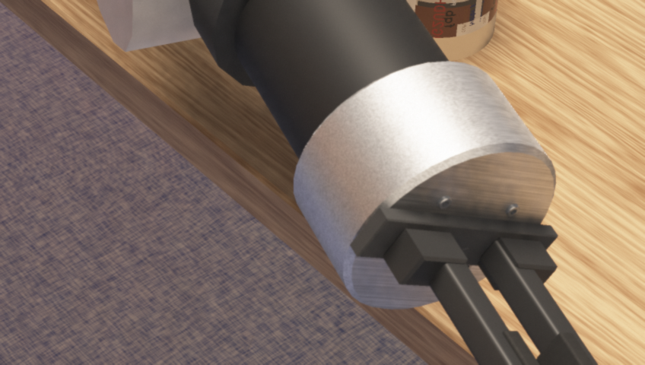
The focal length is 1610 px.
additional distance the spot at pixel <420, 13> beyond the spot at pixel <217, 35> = 7.4 inches.
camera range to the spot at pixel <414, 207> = 20.5 inches.
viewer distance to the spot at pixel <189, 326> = 69.2 inches.
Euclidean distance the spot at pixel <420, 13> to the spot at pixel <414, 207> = 10.9 inches.
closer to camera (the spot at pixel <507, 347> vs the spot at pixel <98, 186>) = The spot at pixel <507, 347>.
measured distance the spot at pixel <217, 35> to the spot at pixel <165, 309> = 47.3 inches.
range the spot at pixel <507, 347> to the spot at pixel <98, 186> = 57.3 inches.
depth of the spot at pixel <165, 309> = 69.9 inches.
